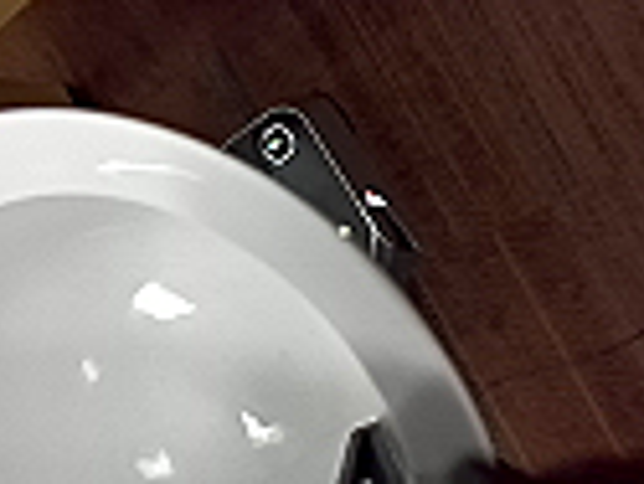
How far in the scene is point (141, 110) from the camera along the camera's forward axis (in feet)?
3.58

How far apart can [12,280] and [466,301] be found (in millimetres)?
872

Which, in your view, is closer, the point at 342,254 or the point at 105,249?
the point at 342,254

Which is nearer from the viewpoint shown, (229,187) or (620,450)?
(229,187)

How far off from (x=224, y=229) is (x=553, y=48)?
841 mm

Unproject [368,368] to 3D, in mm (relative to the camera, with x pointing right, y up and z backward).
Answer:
(14, -38, -138)

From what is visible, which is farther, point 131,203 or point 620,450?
point 620,450

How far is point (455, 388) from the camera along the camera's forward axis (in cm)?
13.2

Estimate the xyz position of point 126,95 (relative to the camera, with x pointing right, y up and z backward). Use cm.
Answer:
(-45.4, 34.3, -110.0)

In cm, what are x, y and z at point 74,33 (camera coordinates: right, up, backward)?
(-57.6, 48.9, -110.8)

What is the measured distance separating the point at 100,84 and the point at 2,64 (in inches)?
12.02

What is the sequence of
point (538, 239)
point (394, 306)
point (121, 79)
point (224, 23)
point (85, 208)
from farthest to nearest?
point (121, 79)
point (224, 23)
point (538, 239)
point (85, 208)
point (394, 306)

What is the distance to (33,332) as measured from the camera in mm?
179

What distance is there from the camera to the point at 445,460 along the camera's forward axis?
0.426 ft

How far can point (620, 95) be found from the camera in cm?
76.7

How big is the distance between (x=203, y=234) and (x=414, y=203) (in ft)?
2.63

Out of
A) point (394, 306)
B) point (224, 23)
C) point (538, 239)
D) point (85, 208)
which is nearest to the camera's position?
point (394, 306)

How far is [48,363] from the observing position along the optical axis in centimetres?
18.2

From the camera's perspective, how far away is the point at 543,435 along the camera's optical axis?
94.7 centimetres

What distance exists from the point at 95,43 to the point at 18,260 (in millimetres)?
1119

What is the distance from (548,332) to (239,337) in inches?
34.53

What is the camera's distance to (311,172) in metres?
0.69

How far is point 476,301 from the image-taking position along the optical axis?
0.93 metres
